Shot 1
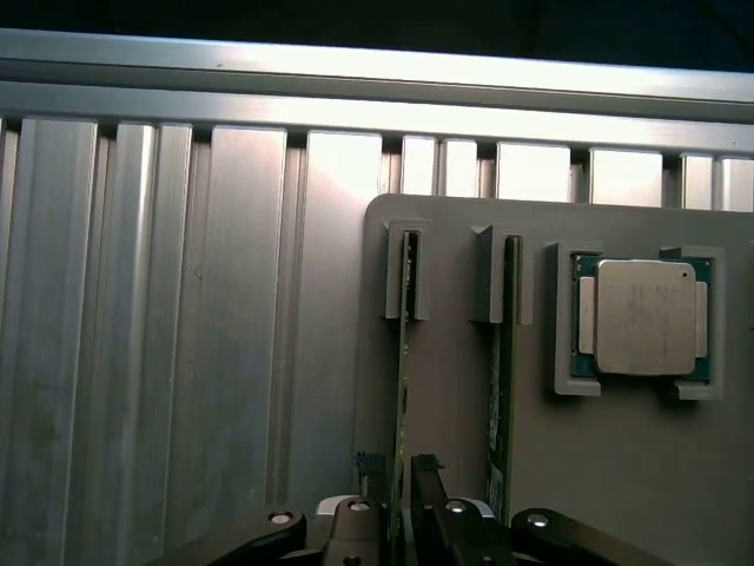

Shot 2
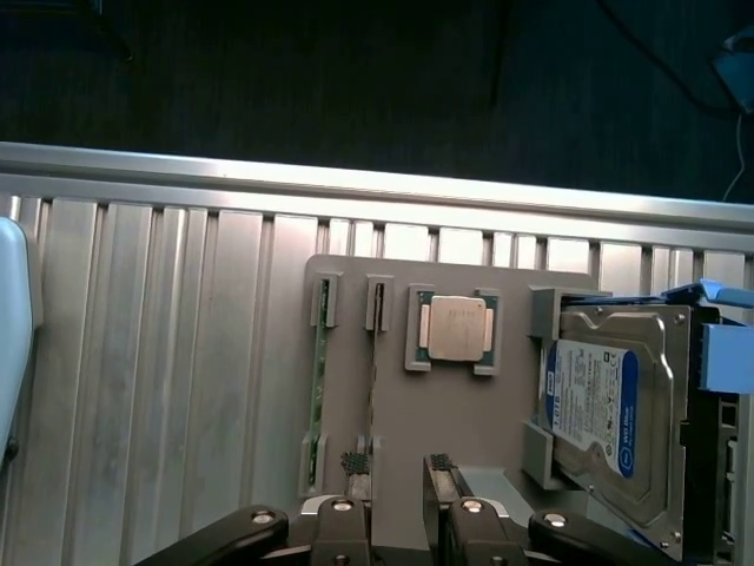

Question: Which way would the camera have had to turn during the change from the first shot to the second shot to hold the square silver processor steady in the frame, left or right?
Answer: left

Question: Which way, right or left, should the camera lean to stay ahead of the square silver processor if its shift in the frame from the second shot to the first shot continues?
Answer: right

